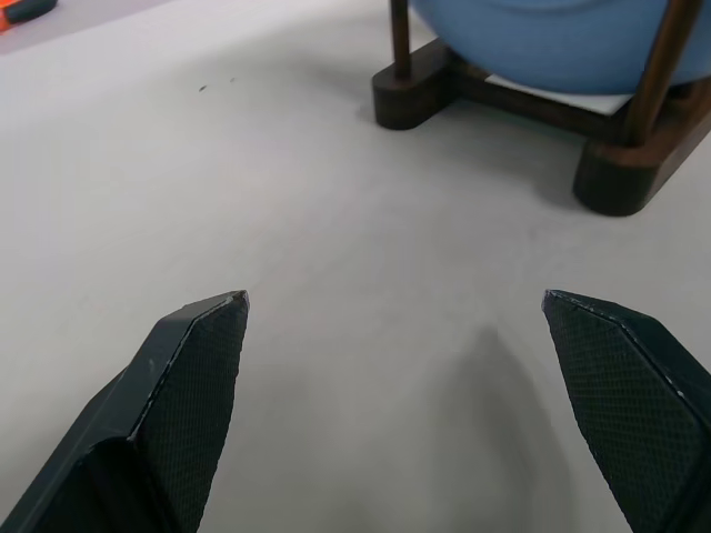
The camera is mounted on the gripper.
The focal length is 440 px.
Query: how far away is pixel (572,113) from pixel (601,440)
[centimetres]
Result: Approx. 12.3 centimeters
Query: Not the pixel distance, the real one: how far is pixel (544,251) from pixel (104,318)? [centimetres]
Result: Approx. 13.5 centimeters
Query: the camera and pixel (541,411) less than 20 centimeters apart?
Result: Yes
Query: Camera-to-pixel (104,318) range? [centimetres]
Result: Approx. 13.2 centimeters
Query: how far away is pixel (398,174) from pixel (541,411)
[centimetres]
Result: Approx. 10.0 centimeters
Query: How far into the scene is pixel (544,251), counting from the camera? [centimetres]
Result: Approx. 13.3 centimeters
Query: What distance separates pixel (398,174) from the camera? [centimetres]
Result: Approx. 16.7 centimeters
